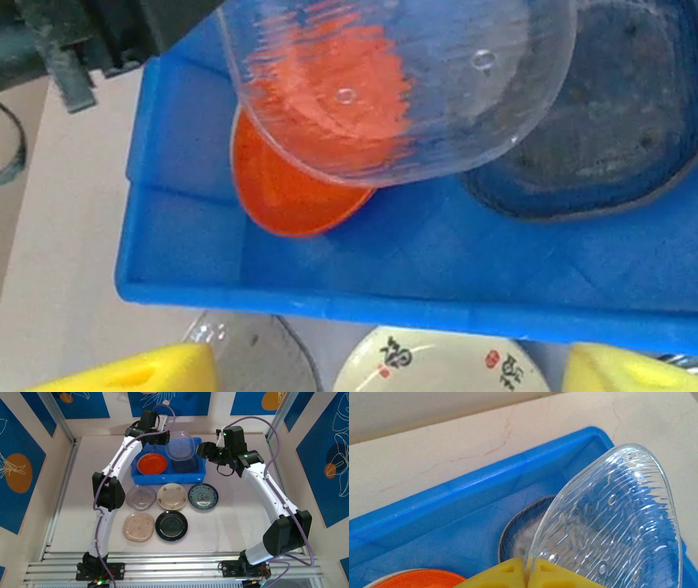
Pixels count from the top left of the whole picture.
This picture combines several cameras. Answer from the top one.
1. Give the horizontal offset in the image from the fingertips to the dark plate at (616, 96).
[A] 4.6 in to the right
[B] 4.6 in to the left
A
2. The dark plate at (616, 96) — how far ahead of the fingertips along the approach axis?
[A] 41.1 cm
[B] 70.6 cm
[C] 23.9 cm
C
